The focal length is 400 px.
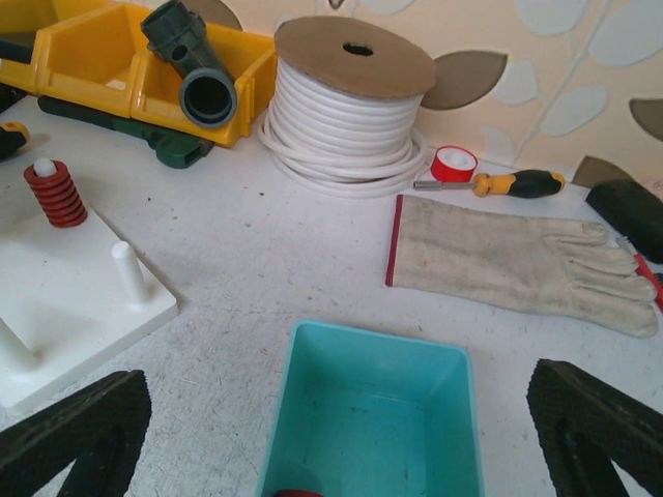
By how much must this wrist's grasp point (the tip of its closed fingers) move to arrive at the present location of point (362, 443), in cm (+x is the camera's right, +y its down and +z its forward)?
(2.1, 9.6, 16.7)

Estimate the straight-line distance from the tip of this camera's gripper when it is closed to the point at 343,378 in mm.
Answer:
190

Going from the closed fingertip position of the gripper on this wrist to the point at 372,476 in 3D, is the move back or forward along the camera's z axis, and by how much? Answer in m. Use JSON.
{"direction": "forward", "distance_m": 0.154}

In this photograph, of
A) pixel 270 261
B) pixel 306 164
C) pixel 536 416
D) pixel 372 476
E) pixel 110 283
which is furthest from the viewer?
pixel 306 164

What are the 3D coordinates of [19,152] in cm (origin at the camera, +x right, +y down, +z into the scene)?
(-32.6, -9.9, 41.9)

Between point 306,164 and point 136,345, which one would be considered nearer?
point 136,345

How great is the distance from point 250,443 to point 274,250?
0.169 m

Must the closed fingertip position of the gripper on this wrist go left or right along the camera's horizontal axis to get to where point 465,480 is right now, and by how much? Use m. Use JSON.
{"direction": "right", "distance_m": 0.070}

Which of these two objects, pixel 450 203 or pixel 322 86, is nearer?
pixel 322 86

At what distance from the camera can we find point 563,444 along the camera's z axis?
0.082 m

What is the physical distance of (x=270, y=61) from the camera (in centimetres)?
48.8

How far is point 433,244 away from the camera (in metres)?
0.377

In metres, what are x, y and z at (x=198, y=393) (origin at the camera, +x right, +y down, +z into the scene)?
(-0.088, 0.100, 0.271)

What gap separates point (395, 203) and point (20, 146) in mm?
399

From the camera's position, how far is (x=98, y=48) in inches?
19.97

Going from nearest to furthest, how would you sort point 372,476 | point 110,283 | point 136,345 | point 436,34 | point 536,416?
point 536,416, point 372,476, point 136,345, point 110,283, point 436,34

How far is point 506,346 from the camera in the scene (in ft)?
1.084

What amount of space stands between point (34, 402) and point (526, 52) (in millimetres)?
559

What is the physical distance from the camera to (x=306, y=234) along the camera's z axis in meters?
0.391

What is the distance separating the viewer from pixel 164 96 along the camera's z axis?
47.0 cm

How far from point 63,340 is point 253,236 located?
0.170 metres

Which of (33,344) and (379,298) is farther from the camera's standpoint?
(379,298)

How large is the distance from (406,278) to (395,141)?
0.158 m

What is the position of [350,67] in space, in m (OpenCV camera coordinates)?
(0.021, -0.171, 0.382)

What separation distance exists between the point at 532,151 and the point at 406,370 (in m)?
0.399

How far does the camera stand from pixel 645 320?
0.342 meters

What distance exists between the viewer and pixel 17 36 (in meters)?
0.487
